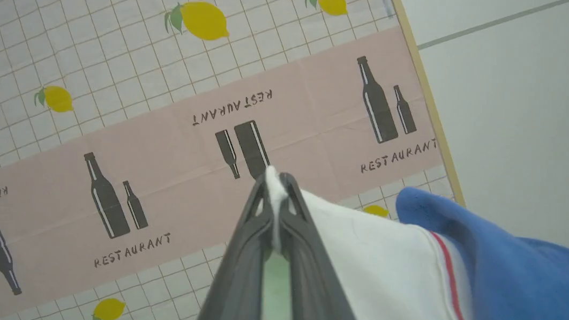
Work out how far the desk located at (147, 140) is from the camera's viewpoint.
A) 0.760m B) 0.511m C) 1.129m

B) 0.511m

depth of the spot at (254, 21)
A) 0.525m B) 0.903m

A) 0.525m

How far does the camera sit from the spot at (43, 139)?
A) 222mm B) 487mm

B) 487mm

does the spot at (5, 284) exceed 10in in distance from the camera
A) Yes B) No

A) Yes

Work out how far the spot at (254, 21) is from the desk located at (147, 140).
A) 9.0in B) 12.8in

B) 12.8in

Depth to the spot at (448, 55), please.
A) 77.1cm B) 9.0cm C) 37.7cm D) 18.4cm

A) 77.1cm

